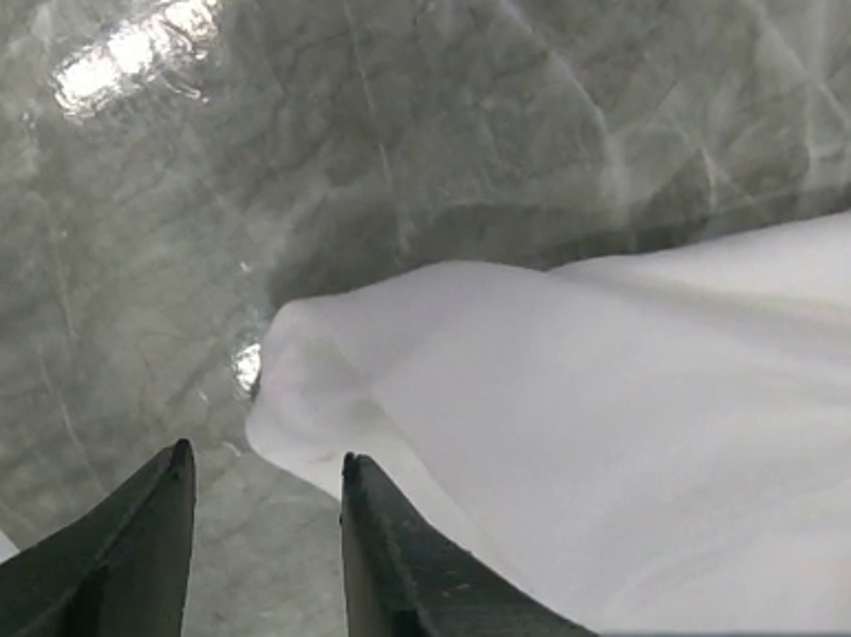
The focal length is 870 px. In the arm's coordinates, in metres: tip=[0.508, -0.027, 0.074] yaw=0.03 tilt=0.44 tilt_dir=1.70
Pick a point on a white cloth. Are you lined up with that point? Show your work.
White cloth: pixel (733, 435)
Spot straight below the gripper: (287, 350)
Gap right in the picture ≈ 0.101 m
Gap up in the picture ≈ -0.017 m
Picture right, in the arm's axes = (cos(yaw), sin(yaw)) = (cos(0.03), sin(0.03)) = (1.000, 0.030)
Picture up, in the arm's axes = (-sin(yaw), cos(yaw)) = (-0.030, 1.000)
Move = gap right * picture right + gap up * picture up = 0.101 * (1.000, 0.030) + (-0.017) * (-0.030, 1.000) = (0.102, -0.014) m
New position = tip + move = (0.508, -0.027) + (0.102, -0.014) = (0.610, -0.041) m
Distance to move = sqrt(0.102^2 + (-0.014)^2) = 0.103 m
Lined up (within 0.02 m)? 0.103 >= 0.02, so no
